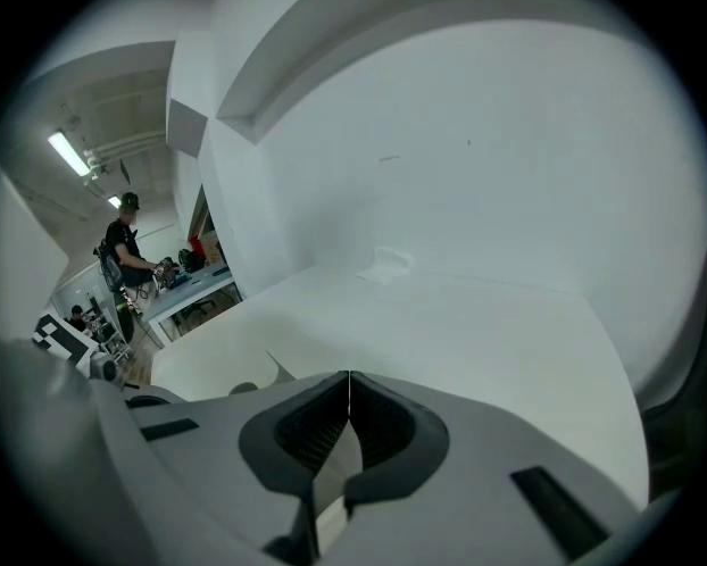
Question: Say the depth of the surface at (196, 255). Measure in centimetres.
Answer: 225.1 centimetres.

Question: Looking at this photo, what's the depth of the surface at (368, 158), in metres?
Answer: 0.363 metres.

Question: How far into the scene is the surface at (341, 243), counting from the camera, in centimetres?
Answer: 54.4 centimetres.

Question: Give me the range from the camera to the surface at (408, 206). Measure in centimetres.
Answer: 36.5 centimetres.

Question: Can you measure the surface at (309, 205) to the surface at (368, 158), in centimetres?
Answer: 26.5 centimetres.

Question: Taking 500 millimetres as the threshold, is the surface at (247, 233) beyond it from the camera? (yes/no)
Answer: Yes.

